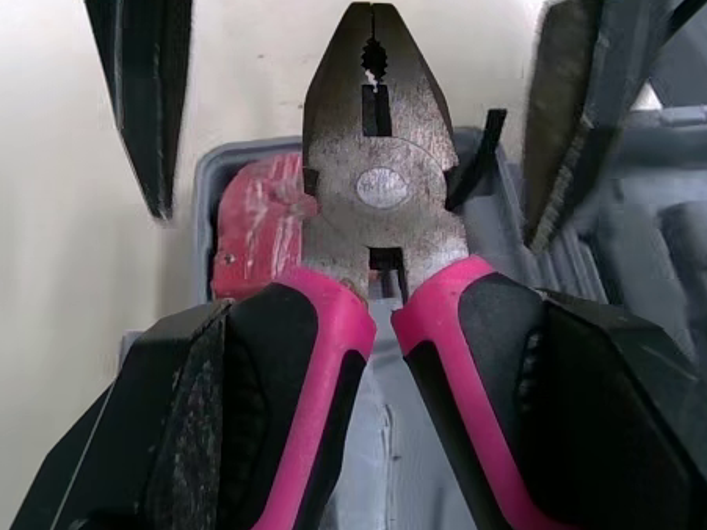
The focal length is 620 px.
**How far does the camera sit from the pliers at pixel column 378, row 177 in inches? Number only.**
4.2

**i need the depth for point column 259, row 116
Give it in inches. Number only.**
10.7

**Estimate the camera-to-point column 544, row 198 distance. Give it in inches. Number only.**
4.5

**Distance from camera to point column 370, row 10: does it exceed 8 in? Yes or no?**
No

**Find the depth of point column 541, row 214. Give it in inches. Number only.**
4.5

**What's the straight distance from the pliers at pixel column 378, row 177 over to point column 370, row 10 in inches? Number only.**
1.6

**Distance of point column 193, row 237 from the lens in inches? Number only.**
8.5

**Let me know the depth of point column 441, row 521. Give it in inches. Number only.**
7.2

